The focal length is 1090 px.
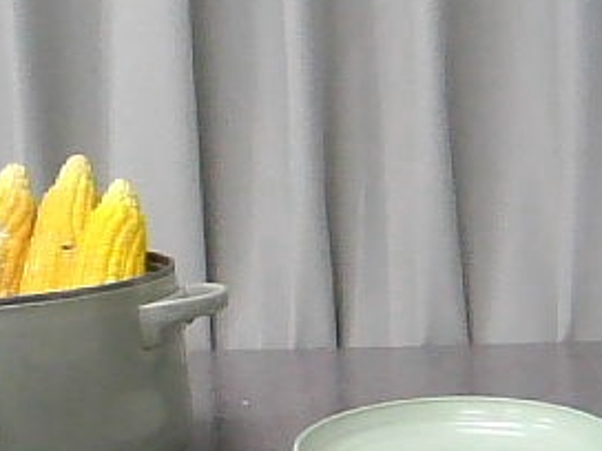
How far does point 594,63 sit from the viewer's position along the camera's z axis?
1.017 metres

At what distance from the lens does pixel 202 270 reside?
1068 millimetres

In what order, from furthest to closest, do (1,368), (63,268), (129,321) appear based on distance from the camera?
(63,268)
(129,321)
(1,368)

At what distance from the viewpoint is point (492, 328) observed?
1062 millimetres

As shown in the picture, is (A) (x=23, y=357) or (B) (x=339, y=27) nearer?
(A) (x=23, y=357)

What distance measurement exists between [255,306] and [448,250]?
7.72 inches

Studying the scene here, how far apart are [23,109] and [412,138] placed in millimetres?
364

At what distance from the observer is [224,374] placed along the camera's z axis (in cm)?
98.2

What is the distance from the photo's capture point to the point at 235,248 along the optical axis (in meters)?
1.081

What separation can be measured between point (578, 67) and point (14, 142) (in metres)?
0.533

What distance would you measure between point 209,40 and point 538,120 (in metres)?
0.320

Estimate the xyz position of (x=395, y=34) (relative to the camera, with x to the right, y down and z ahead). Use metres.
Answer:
(0.088, -0.178, 1.040)

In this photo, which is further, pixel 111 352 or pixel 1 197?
pixel 1 197

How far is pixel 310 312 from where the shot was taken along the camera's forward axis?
1.065 m

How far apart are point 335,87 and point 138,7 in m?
0.195

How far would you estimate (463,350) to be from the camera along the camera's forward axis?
102.7cm

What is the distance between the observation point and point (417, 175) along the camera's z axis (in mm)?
1045

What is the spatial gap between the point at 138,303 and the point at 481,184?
518 millimetres

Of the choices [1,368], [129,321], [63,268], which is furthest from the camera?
[63,268]

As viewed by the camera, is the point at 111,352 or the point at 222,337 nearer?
the point at 111,352

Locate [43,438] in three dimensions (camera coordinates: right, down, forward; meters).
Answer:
(-0.132, 0.110, 0.573)

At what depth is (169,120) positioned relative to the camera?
105.2 centimetres

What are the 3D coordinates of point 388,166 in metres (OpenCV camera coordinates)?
(0.084, -0.056, 1.060)
